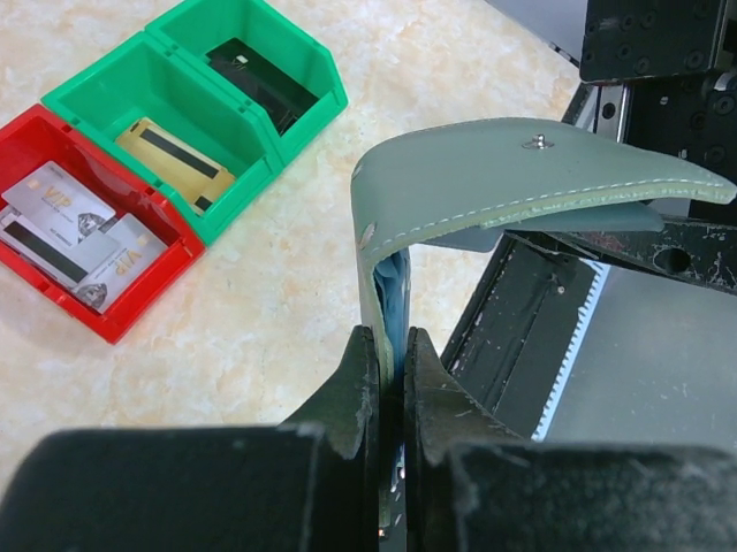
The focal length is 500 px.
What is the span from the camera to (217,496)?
3.2 cm

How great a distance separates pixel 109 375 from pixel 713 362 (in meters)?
0.713

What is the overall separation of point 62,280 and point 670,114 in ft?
1.529

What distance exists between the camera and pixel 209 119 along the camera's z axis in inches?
20.72

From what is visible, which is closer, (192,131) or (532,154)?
(532,154)

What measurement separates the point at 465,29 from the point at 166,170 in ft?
1.556

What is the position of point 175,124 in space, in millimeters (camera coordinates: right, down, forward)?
(-208, -164, 548)

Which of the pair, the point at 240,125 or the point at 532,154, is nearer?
the point at 532,154

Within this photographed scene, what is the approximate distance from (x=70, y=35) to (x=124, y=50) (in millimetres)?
134

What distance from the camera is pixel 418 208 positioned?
0.370 ft

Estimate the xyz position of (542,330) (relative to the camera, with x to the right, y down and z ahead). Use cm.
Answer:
(20.7, 6.5, 57.9)

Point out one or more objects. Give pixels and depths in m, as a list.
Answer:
- dark card (256, 75): 0.568 m
- pale grey-green card holder (521, 184): 0.113 m
- gold striped card (175, 161): 0.523 m

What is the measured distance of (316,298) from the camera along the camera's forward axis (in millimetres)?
530

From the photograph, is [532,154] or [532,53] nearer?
[532,154]

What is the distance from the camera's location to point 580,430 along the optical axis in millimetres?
553

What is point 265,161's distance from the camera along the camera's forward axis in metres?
0.516

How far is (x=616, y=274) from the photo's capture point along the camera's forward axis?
0.639 meters

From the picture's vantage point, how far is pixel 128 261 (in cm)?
47.5
